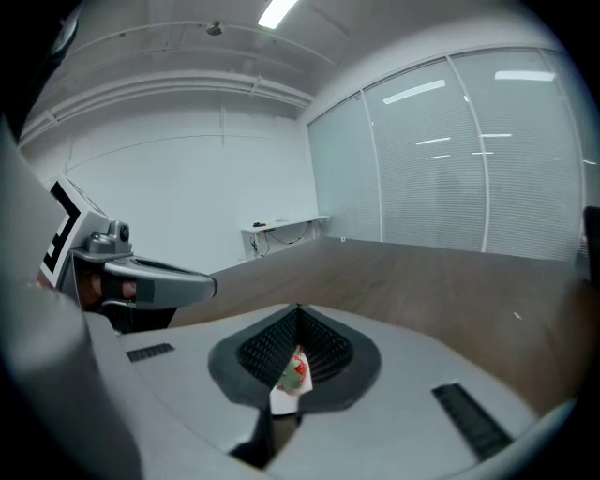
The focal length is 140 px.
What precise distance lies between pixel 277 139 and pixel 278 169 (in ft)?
1.73

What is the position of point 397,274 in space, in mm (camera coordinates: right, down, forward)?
(251, 99, 319)

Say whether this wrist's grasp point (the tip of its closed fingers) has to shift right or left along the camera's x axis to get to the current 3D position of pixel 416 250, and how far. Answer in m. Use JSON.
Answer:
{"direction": "right", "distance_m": 0.427}

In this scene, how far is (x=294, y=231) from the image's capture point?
82.60 inches

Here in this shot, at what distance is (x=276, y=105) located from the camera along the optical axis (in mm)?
1938

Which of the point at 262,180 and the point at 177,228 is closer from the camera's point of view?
the point at 177,228

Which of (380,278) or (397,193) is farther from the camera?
(397,193)

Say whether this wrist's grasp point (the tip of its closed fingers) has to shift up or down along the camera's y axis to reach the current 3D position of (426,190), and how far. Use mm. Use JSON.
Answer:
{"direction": "up", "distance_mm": 479}

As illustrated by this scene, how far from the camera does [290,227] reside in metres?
2.05

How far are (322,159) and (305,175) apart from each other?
0.43m

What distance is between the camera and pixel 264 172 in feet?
6.52

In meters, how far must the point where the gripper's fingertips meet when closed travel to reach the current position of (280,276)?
0.31

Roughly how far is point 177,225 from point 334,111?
260.8cm

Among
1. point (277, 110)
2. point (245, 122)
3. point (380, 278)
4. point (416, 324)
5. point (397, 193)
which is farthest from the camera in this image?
point (277, 110)

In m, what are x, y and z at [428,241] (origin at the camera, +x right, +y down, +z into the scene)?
(1.265, 0.052, 1.110)

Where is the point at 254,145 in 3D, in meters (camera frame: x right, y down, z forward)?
(-0.689, -1.358, 1.859)

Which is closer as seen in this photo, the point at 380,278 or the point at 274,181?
the point at 380,278

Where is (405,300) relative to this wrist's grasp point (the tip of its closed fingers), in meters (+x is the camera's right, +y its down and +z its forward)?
(0.210, 0.072, 0.117)

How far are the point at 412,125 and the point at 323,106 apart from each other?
134.5cm

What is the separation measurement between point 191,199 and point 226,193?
0.47 metres

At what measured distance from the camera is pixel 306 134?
2.08m

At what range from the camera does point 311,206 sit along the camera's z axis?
2.40 m

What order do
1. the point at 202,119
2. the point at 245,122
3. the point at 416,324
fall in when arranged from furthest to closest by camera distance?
the point at 245,122 > the point at 202,119 > the point at 416,324

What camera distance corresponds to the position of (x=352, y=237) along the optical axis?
1.89 metres

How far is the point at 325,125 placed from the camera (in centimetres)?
174.6

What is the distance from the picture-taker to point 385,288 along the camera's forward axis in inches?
10.86

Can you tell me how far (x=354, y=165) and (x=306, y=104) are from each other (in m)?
1.45
